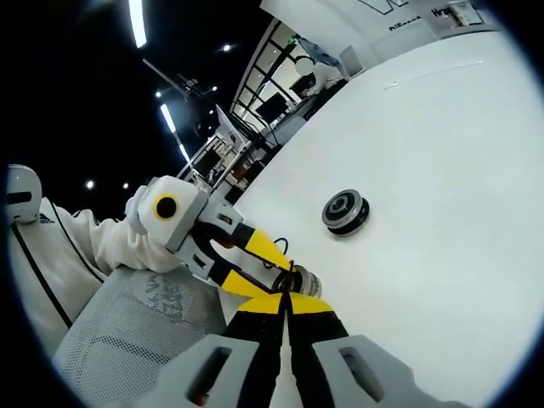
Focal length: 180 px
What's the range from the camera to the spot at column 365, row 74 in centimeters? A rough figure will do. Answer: 66 cm
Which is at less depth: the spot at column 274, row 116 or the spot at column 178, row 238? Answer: The spot at column 178, row 238
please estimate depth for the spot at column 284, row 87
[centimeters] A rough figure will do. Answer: 364 cm
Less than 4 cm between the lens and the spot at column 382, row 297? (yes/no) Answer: No
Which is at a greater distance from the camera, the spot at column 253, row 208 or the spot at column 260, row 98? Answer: The spot at column 260, row 98
